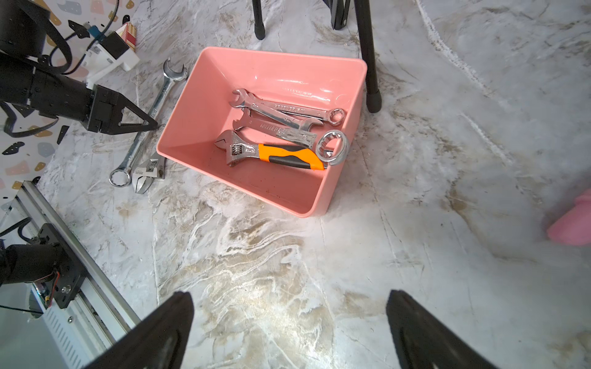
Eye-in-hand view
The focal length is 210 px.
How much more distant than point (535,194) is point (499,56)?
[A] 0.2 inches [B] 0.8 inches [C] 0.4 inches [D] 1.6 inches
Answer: D
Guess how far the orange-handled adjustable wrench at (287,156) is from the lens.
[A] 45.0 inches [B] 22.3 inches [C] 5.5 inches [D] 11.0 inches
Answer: D
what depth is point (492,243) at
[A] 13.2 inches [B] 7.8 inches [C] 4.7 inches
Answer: B
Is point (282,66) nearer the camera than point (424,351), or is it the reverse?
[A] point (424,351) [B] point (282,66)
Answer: A
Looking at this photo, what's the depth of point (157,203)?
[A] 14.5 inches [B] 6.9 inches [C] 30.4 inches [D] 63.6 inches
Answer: A
